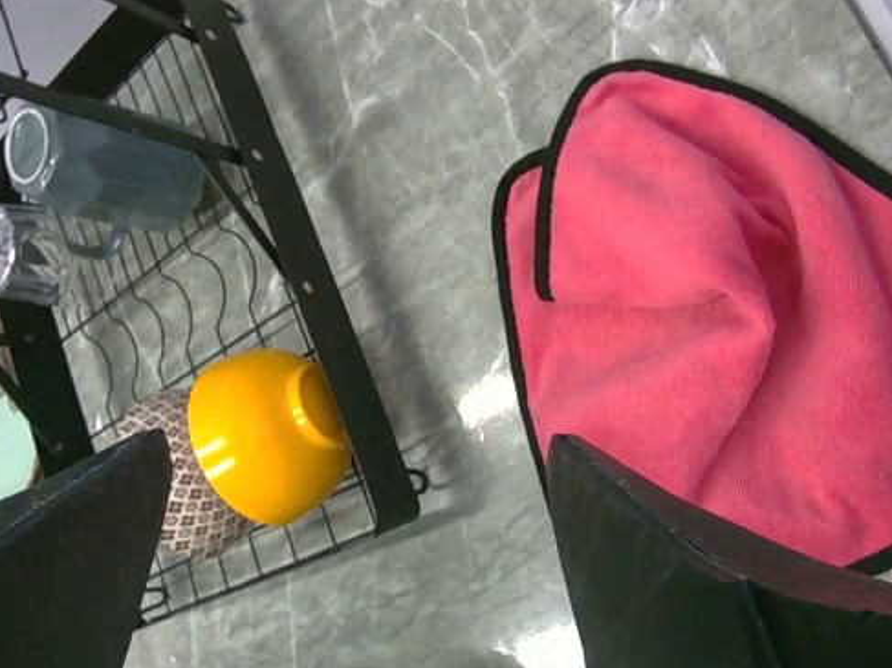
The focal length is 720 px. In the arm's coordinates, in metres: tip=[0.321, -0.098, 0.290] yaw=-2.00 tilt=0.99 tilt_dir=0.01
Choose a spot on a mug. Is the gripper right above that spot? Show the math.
Mug: pixel (112, 171)
Where the gripper would land: (645, 391)
Offset right in the picture ≈ -0.317 m
Offset up in the picture ≈ 0.137 m
Picture right, in the arm's axes = (cos(yaw), sin(yaw)) = (cos(-2.00), sin(-2.00)) = (-0.416, -0.909)
Picture up, in the arm's axes = (-sin(yaw), cos(yaw)) = (0.909, -0.416)
Move = offset right × picture right + offset up × picture up = -0.317 × (-0.416, -0.909) + 0.137 × (0.909, -0.416) = (0.256, 0.231) m
Goal = tip + move = (0.321, -0.098) + (0.256, 0.231) = (0.577, 0.133) m
Distance to move = √(0.256² + 0.231²) = 0.345 m
Lined up (within 0.02 m)? 0.345 ≥ 0.02, so no
